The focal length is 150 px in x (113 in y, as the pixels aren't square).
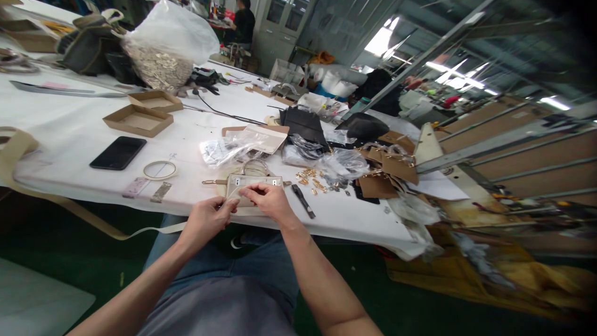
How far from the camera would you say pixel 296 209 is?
52.2 cm

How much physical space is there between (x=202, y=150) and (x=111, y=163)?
0.260 metres

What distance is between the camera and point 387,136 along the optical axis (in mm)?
1444

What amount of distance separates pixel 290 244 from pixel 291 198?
223 millimetres

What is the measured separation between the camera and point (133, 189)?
0.306 meters

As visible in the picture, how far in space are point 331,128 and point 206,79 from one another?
3.018 feet

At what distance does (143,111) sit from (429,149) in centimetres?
139.1

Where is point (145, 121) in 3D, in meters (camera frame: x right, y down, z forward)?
(-0.569, -0.233, 0.428)

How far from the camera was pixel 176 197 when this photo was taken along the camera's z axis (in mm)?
345

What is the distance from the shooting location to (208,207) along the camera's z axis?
0.886ft

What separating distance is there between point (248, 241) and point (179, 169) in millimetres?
738

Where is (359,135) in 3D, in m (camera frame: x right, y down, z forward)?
(0.349, -0.258, 0.997)

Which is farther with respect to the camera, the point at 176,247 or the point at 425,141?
the point at 425,141

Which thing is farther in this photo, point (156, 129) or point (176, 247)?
point (156, 129)

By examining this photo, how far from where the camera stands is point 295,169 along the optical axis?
2.087 feet

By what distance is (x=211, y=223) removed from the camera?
254 mm

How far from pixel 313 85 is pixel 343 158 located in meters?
3.513

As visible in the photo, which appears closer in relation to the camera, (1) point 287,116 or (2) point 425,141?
(1) point 287,116

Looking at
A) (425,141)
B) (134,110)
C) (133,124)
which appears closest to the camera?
(133,124)

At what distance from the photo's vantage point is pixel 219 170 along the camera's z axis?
17.87 inches

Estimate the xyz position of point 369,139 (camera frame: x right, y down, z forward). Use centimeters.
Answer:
(40.4, -22.4, 99.8)

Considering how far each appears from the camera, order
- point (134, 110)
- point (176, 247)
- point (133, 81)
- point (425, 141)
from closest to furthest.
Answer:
1. point (176, 247)
2. point (134, 110)
3. point (133, 81)
4. point (425, 141)

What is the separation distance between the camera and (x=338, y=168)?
69.1cm
